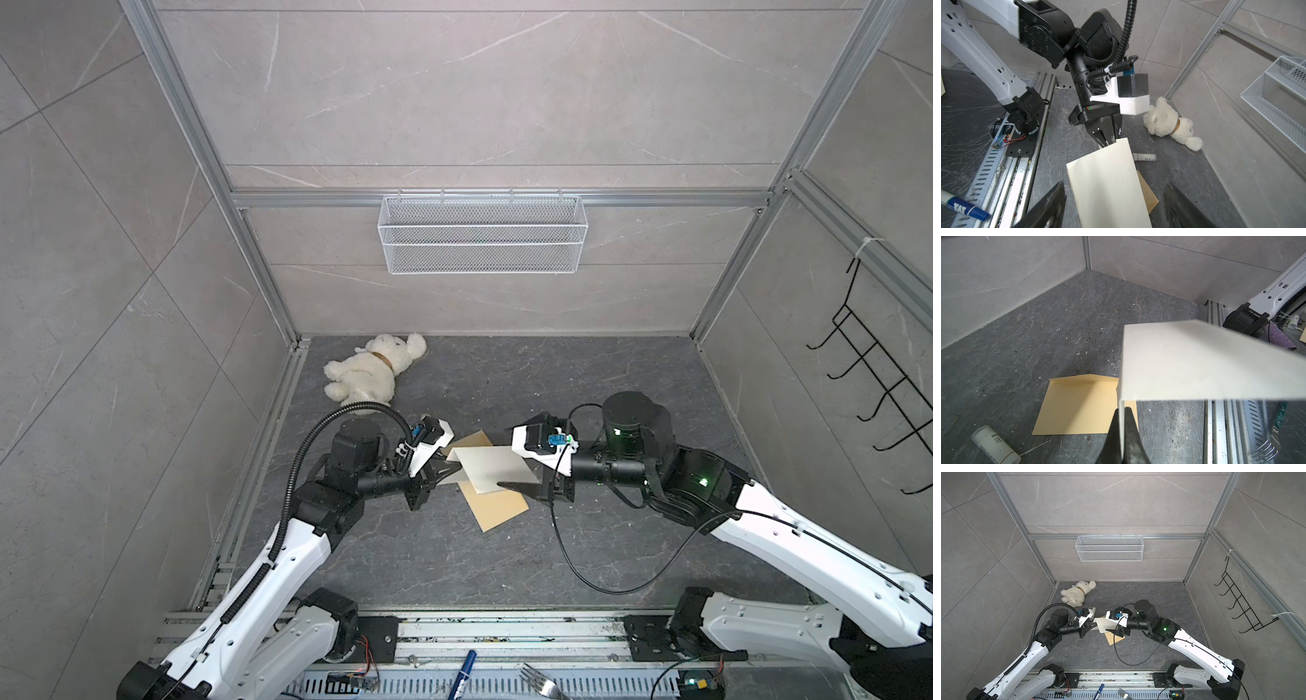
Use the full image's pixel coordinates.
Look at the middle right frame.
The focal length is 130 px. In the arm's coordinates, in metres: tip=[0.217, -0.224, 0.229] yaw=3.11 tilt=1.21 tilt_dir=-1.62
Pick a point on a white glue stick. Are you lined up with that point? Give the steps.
White glue stick: at (996, 445)
Where the gripper would land, going straight down: (1122, 417)
Offset right in the image: about -0.216 m
Offset up in the image: about 0.006 m (measured parallel to the ground, though from here the point appears below the landing spot)
Image right, in the arm's axes = (cos(yaw), sin(yaw)) = (cos(3.11), sin(3.11)) = (-1.000, 0.032)
Image up, in the arm's axes = (-sin(yaw), cos(yaw)) = (-0.032, -1.000)
Move = offset right * image right + offset up * image up = -0.216 * (-1.000, 0.032) + 0.006 * (-0.032, -1.000) = (0.216, -0.013) m
Goal = tip + move = (0.217, -0.224) + (0.216, -0.013) = (0.433, -0.237) m
Length of the move = sqrt(0.216^2 + (-0.013)^2) = 0.216 m
Lined up (within 0.02 m)? 0.216 >= 0.02, so no
